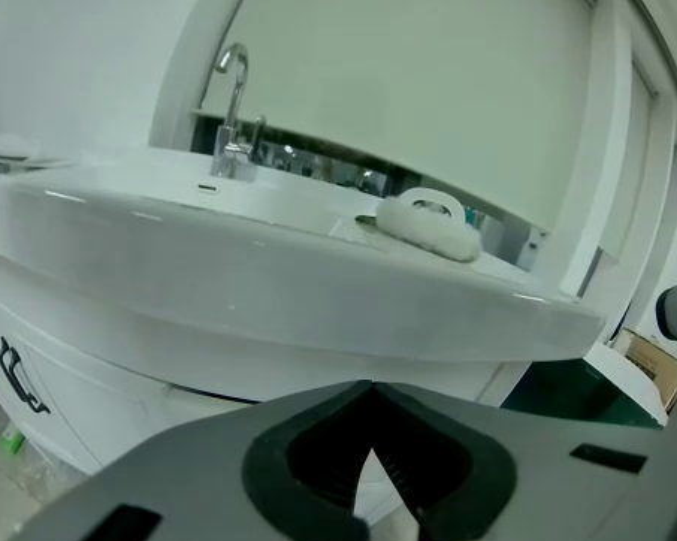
[request] Verify: the spot at 429,226 has smaller depth from the camera than the chrome tap at 233,103.
[reply] yep
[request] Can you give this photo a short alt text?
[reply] Gripper facing a white bathroom sink with a fluffy brush on its edge
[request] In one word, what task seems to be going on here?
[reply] Cleaning
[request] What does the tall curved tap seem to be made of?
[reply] Shiny chrome metal
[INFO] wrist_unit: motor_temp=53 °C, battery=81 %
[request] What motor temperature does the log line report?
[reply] 53 °C
[request] Say the depth of pixel 517,142. Report lengths in millimetres.
[reply] About 658 millimetres from the camera.
